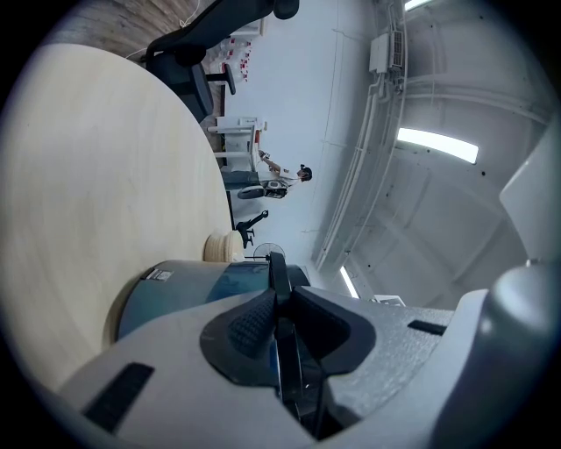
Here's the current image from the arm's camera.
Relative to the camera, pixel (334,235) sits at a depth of 3.445 m.
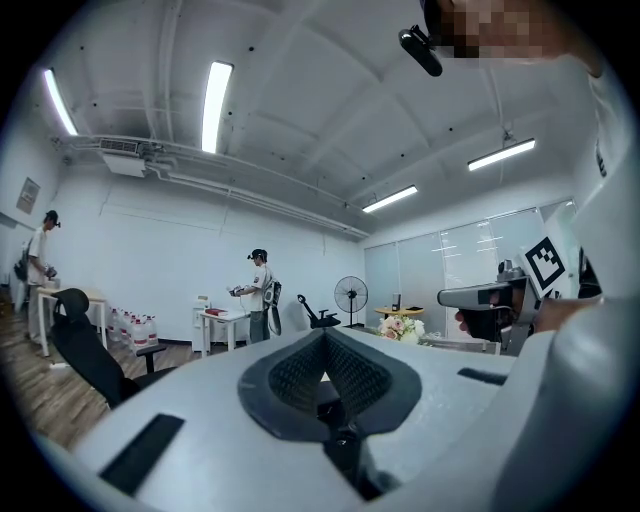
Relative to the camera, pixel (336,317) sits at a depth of 3.841 m.
